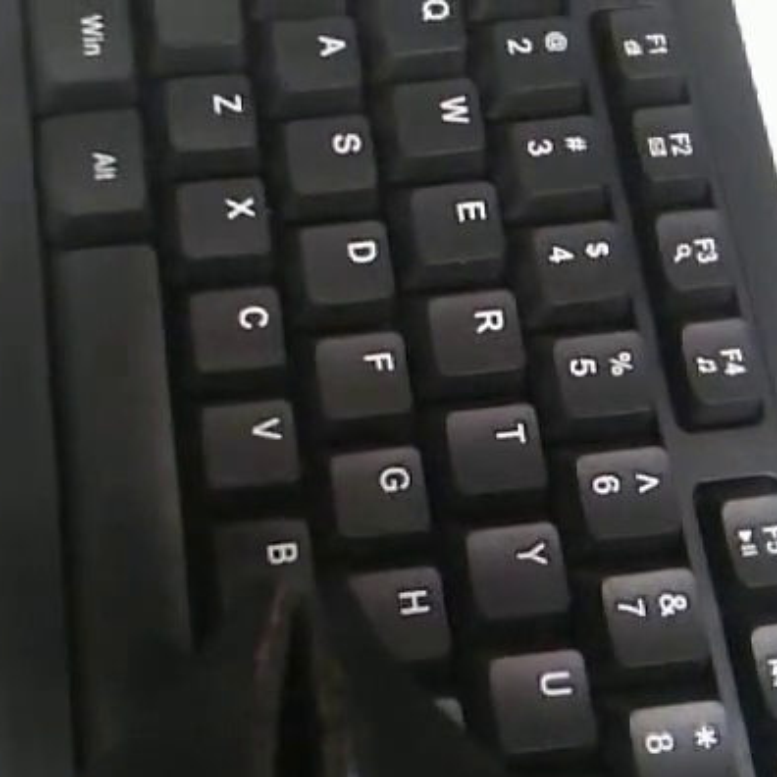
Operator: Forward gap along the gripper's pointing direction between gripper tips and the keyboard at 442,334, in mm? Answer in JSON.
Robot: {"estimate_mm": 48}
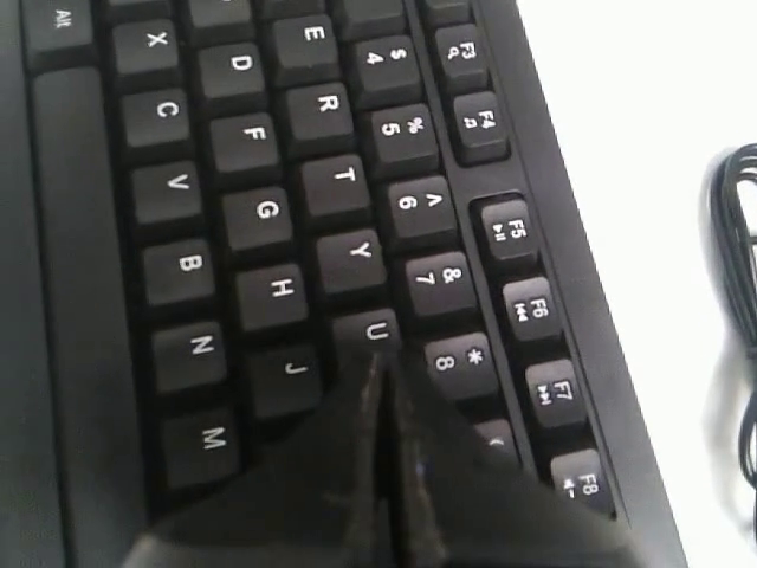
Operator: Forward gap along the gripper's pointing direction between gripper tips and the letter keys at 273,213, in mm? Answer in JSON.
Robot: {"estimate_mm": 28}
